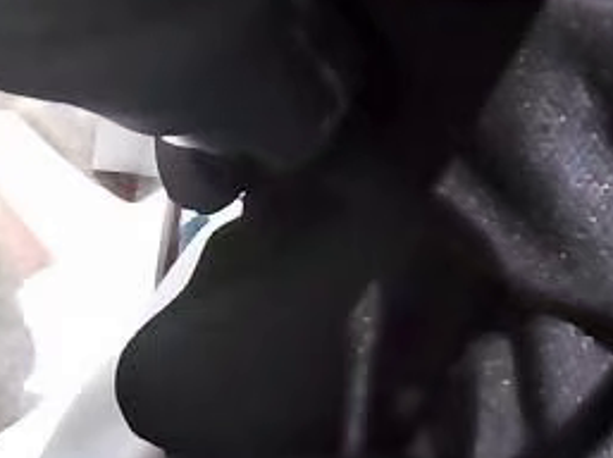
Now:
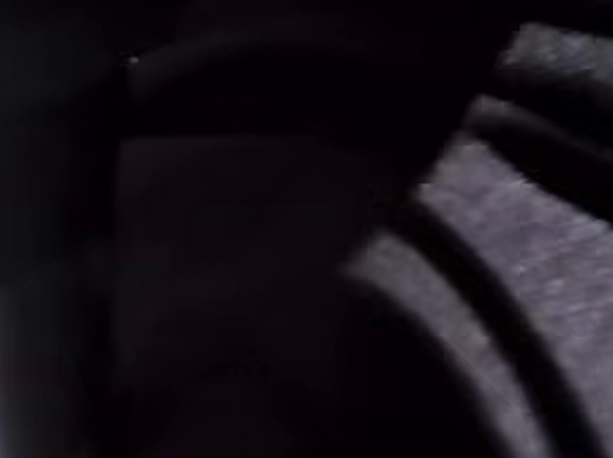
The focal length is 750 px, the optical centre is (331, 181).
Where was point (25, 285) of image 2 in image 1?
on the gripper
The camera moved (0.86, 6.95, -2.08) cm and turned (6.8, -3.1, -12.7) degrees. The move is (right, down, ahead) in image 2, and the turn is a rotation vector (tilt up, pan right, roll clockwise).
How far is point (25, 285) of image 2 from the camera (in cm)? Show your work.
Match in image 1: it moves with the camera, so can't triangulate
Estimated depth: about 6.4 cm
